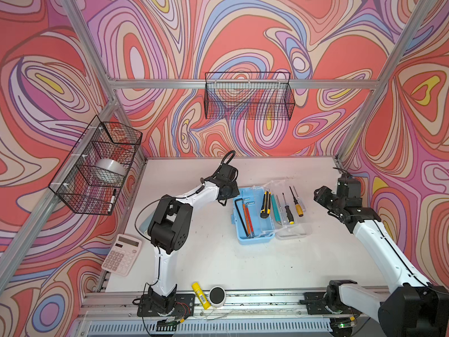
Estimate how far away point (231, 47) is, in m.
0.84
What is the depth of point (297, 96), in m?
1.01
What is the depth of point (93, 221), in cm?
84.1
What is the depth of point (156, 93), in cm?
97.1
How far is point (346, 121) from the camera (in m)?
1.11
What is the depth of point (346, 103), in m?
1.02
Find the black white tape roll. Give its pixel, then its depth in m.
(217, 294), 0.724 m
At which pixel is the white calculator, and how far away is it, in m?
(122, 250), 0.858 m
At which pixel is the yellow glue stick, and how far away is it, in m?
(206, 304), 0.732 m
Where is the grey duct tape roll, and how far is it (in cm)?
(111, 164), 75.5 cm
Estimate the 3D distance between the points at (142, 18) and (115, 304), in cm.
105.9
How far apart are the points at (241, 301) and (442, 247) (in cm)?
68.6
